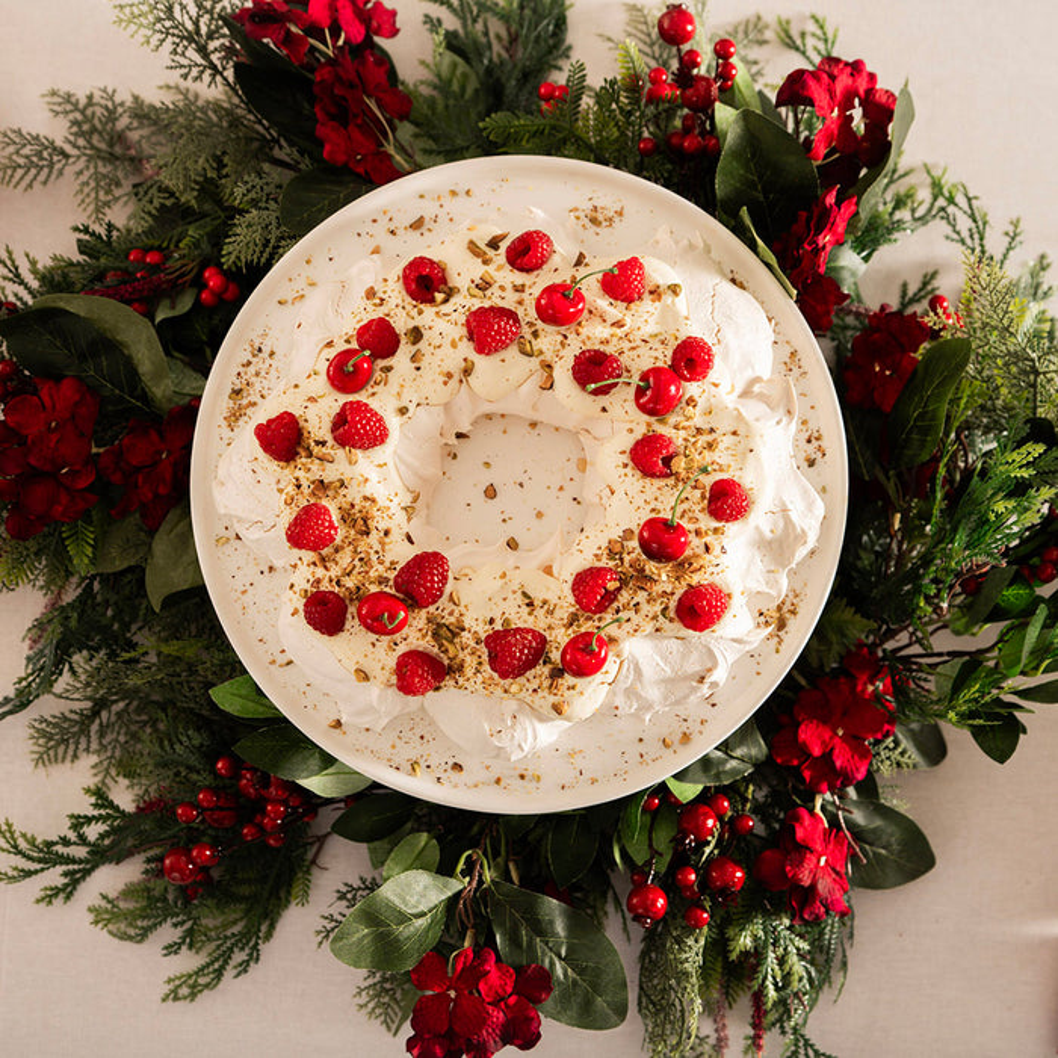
How wide is the red hydrangea flower at pixel (x=475, y=1005) from the gripper's point of view? Measure in inches. Use a full sentence.
In reality, the red hydrangea flower at pixel (x=475, y=1005) is 2.8 inches wide.

I need the width of the green leaf at pixel (x=561, y=955). Measure in inches. Use a full sentence.
Width-wise, the green leaf at pixel (x=561, y=955) comes in at 2.1 inches.

Longest side of the green leaf at pixel (x=561, y=955) — how long? Measure in inches. Use a full sentence.
Judging from the image, the green leaf at pixel (x=561, y=955) is about 3.9 inches long.

Length of the red berry cluster at pixel (x=230, y=812) (longest side)? Measure in inches. Use a full sentence.
The estimated length of the red berry cluster at pixel (x=230, y=812) is 3.4 inches.

What's the camera depth reading for the red berry cluster at pixel (x=230, y=812)? Measure in inches. Use a full sentence.
From where the picture was taken, the red berry cluster at pixel (x=230, y=812) is about 28.9 inches away.

